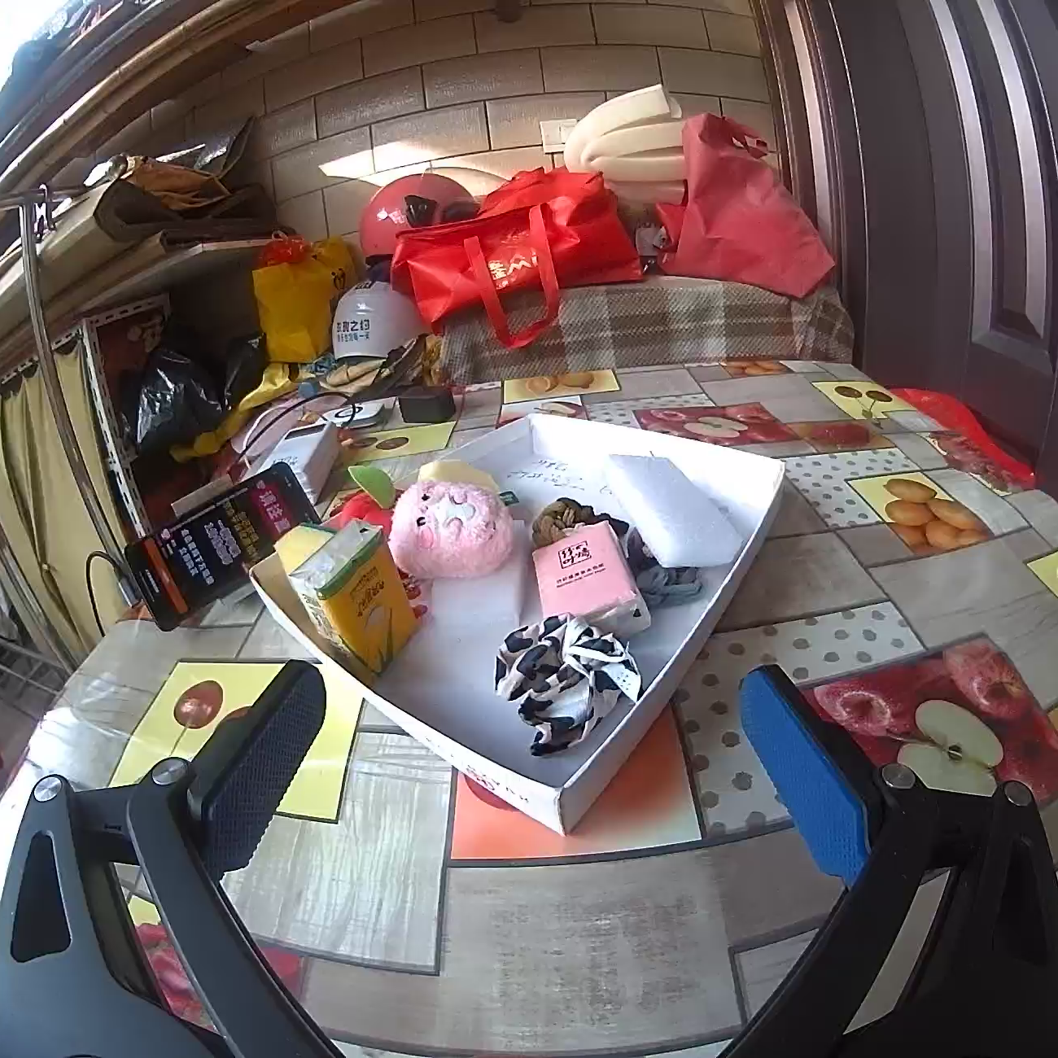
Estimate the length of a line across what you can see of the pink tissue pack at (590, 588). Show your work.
Physical size ≈ 4.9 cm
Edge pixels: (542, 609), (629, 571)
Size in pixels = sqrt((629 - 542)^2 + (609 - 571)^2) = 95 px
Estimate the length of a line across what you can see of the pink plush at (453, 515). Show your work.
Physical size ≈ 5.7 cm
Edge pixels: (448, 578), (457, 482)
Size in pixels = sqrt((457 - 448)^2 + (578 - 482)^2) = 96 px
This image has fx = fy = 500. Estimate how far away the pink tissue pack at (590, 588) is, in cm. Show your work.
Depth = focal length * physical size / size in pixels = 500 * 4.9 / 95 = 25.8 cm
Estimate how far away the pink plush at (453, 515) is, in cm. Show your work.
Depth = focal length * physical size / size in pixels = 500 * 5.7 / 96 = 29.7 cm
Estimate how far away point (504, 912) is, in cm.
14.9
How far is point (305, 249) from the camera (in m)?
0.81
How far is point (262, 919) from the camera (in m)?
0.14
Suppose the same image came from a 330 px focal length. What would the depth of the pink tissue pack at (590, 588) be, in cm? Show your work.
Depth = focal length * physical size / size in pixels = 330 * 4.9 / 95 = 17.0 cm
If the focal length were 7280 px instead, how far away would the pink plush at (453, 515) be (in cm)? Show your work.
Depth = focal length * physical size / size in pixels = 7280 * 5.7 / 96 = 432.2 cm
